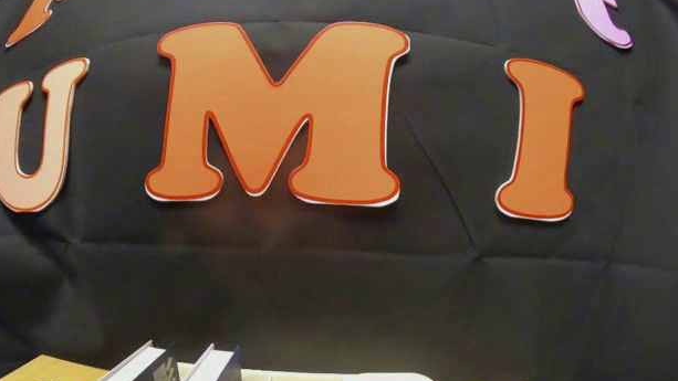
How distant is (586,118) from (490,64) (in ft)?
0.64

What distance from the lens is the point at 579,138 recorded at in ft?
1.55

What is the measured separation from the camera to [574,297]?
0.48m

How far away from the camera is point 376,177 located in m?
0.45

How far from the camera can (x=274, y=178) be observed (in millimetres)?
442

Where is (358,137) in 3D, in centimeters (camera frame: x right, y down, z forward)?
(2.5, -7.6, 44.1)

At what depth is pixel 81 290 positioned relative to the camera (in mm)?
460

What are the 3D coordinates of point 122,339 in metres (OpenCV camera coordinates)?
(-0.369, 0.260, 0.464)

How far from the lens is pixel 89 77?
1.416 ft

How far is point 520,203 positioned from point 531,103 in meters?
0.17

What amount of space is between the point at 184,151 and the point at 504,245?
0.46 meters

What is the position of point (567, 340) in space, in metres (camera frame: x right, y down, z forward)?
(0.414, 0.274, 0.481)

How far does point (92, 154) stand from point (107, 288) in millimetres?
244

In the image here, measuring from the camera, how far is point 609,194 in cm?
47.9

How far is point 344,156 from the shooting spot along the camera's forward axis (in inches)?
17.36

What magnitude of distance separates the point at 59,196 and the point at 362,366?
57.7cm

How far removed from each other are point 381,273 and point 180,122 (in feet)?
1.17

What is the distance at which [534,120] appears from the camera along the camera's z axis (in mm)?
462
